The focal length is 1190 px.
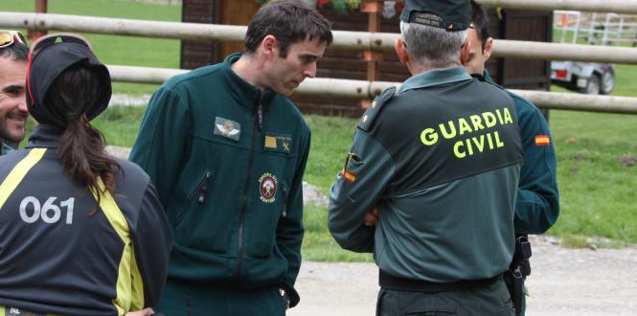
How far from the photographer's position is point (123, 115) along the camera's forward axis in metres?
13.1

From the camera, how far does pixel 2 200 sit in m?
3.01

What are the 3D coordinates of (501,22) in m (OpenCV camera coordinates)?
(2.49, -1.85, 16.27)

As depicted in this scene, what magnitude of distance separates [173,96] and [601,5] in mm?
8346

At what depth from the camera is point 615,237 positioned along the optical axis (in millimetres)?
9269

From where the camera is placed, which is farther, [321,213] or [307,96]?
[307,96]

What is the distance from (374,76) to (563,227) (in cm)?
362

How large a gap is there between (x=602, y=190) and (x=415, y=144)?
7.20 metres

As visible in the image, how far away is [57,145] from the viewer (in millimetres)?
3087

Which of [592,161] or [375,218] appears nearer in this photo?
[375,218]

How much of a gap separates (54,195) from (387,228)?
1.20m

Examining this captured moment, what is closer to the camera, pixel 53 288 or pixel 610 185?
pixel 53 288

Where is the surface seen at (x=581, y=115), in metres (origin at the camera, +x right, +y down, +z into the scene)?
(5.09, -0.82, 23.13)

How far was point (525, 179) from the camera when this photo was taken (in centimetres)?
422

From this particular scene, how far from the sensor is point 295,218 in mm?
4333

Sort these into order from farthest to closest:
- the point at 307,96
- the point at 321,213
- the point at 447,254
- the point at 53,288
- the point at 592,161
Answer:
the point at 307,96 > the point at 592,161 > the point at 321,213 > the point at 447,254 > the point at 53,288

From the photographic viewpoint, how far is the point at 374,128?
3.69 metres

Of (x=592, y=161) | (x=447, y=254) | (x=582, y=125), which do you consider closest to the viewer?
(x=447, y=254)

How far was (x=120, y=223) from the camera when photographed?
306cm

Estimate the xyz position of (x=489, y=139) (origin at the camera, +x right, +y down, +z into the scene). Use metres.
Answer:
(0.53, -0.06, 3.74)

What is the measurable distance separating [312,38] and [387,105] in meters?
0.51

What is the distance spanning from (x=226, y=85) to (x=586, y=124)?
17.5 metres

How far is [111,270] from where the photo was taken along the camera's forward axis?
306cm
